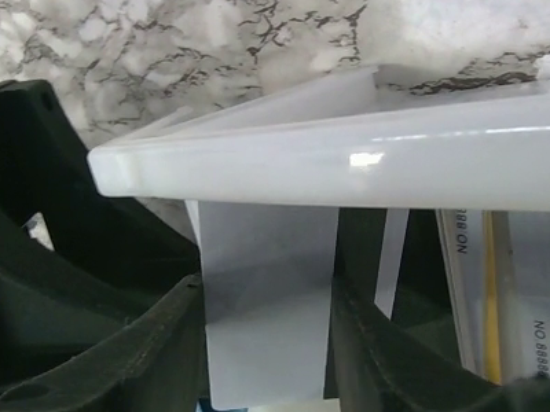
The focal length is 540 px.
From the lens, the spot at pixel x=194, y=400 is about 0.114 meters away.
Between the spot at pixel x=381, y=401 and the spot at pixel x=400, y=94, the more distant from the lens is the spot at pixel x=400, y=94.
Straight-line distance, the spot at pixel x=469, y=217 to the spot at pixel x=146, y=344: 0.087 meters.
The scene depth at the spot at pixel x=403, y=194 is 0.062 meters.
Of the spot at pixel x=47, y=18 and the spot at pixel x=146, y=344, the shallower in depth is the spot at pixel x=146, y=344.
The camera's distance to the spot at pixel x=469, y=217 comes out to 0.137 meters.
